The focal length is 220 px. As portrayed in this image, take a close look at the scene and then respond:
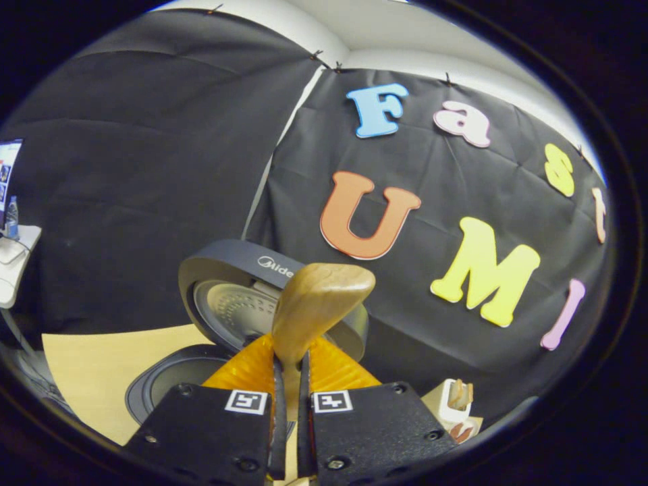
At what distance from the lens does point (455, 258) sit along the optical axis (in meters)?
0.641

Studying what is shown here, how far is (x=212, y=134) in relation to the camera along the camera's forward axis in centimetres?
59.9

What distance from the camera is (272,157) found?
2.717ft

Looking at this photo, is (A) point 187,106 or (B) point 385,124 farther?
(B) point 385,124

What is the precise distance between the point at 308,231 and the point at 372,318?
1.385 ft

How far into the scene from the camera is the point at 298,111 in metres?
0.798

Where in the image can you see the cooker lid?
(231, 304)

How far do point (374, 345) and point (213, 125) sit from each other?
1055 millimetres

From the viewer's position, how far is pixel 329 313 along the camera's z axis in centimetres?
8.7

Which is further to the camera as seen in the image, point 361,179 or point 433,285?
point 361,179

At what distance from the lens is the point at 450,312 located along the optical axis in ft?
2.058

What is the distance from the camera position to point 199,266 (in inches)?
6.59

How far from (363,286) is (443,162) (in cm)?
79.2

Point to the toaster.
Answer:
(453, 403)

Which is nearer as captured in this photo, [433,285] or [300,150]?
[433,285]

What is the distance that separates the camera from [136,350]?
0.287 m

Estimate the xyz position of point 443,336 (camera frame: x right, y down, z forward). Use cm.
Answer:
(44.4, 36.2, 61.8)

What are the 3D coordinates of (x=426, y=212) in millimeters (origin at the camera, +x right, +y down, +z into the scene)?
(354, -116, 675)

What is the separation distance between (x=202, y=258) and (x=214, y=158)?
2.173 feet
